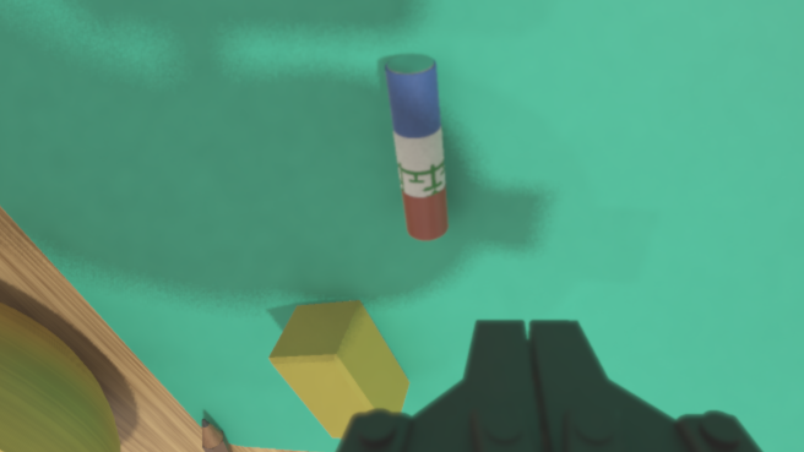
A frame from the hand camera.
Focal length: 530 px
Q: Please report the distance between the lens and the surface at (537,173).
A: Close to 12.4 cm.
Q: what's the side-to-side gap from the fingers to the block
A: Roughly 4.6 cm left.
Q: Along the approach axis only, how far from the fingertips to the block?
A: 4.5 cm from the fingertips.
Q: Which of these is nearer to the robot's fingertips: the battery or the bowl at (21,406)?
A: That would be the battery.
Q: Measured only along the gripper's pointing direction, how far away from the fingertips is the surface at (164,282)?
A: Around 7.9 cm forward.
Q: Operator question: how far should I jog the arm left/right and up/down to center on the surface at (537,173)?
A: 0.7 cm right and 1.0 cm up.
